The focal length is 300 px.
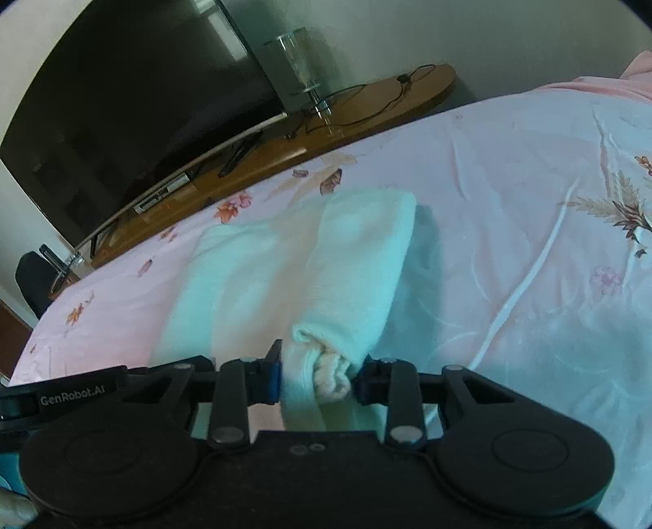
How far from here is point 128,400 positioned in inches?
2.65

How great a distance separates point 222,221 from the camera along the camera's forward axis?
395 mm

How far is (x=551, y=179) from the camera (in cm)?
19.7

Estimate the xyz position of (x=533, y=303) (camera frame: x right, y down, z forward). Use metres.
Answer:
(0.131, 0.016, 0.150)

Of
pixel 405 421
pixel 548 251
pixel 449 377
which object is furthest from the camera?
pixel 548 251

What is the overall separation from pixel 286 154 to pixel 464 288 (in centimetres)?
63.8

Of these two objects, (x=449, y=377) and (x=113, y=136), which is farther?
(x=113, y=136)

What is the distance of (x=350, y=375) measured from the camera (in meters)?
0.117

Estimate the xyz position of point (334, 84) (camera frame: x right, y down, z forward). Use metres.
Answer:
(0.058, -0.666, 0.899)

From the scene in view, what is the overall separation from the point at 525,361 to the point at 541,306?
38 mm

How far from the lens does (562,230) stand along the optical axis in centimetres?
16.7

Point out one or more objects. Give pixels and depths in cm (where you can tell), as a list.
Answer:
- garment (284, 259)
- bed (509, 203): 20.6 cm
- long low cabinet (355, 110): 73.7 cm
- glass stand (301, 65)
- television (135, 101): 70.2 cm

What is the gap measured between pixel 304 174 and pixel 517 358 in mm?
325

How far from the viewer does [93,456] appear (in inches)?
1.55

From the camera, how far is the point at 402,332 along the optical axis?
18.1cm

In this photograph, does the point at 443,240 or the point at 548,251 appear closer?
the point at 548,251

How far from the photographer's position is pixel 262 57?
71.1 centimetres

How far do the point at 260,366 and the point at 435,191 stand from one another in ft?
0.733
